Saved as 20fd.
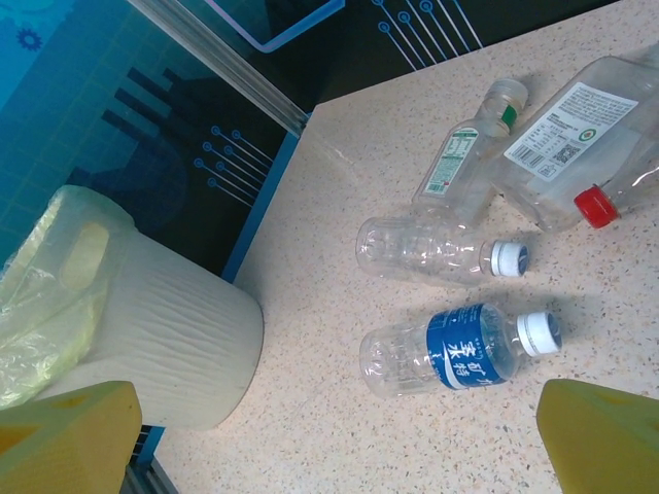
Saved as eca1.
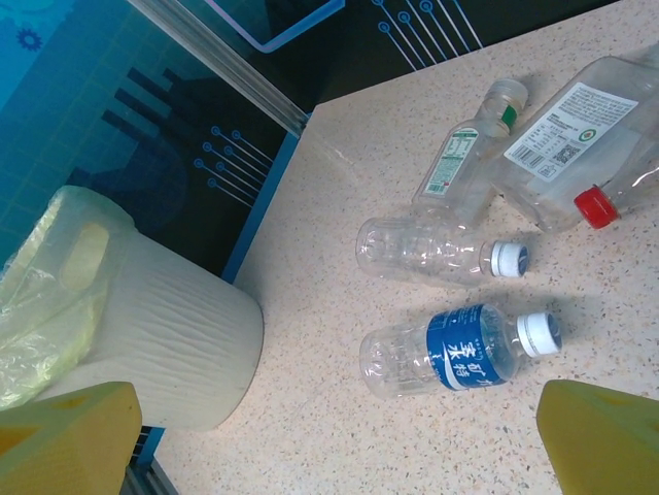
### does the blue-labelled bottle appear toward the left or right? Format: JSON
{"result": "right"}

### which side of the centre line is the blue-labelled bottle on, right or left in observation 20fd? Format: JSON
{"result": "right"}

